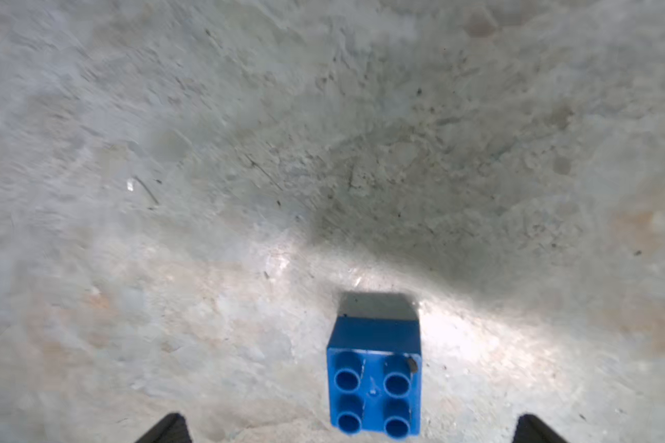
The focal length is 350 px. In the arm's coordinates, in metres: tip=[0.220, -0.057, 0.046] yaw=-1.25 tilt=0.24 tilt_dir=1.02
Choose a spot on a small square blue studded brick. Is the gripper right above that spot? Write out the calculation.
Small square blue studded brick: pixel (374, 385)
Spot straight below the gripper: (358, 380)
Gap right in the picture ~ 0.005 m
Gap up in the picture ~ -0.004 m
Picture right, in the arm's axes = (cos(yaw), sin(yaw)) = (cos(-1.25), sin(-1.25)) = (0.315, -0.949)
Picture up, in the arm's axes = (-sin(yaw), cos(yaw)) = (0.949, 0.315)
Move = gap right * picture right + gap up * picture up = 0.005 * (0.315, -0.949) + (-0.004) * (0.949, 0.315) = (-0.002, -0.006) m
Goal = tip + move = (0.220, -0.057) + (-0.002, -0.006) = (0.218, -0.063) m
Distance to move = sqrt((-0.002)**2 + (-0.006)**2) = 0.006 m
Lined up (within 0.02 m)? 0.006 < 0.02, so yes
